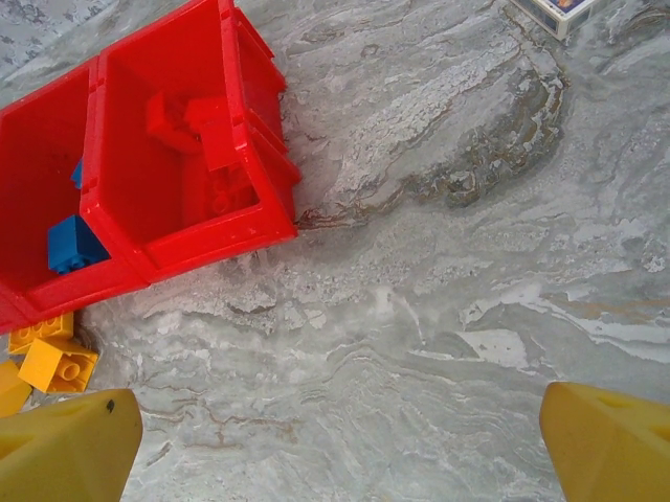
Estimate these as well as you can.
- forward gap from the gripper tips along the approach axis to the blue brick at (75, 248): 22.7 cm
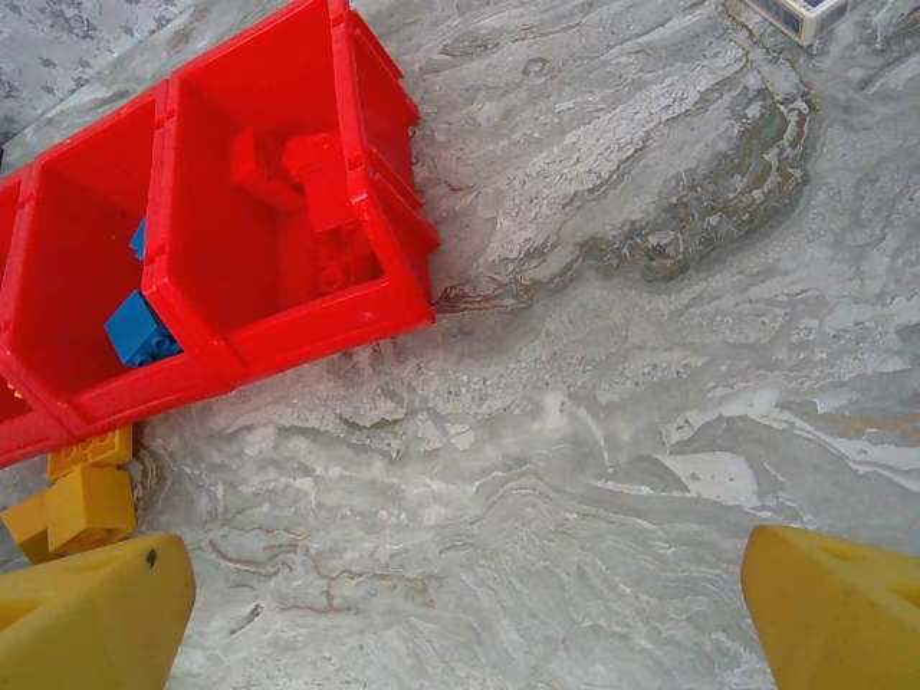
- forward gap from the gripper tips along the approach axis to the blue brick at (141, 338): 23.4 cm
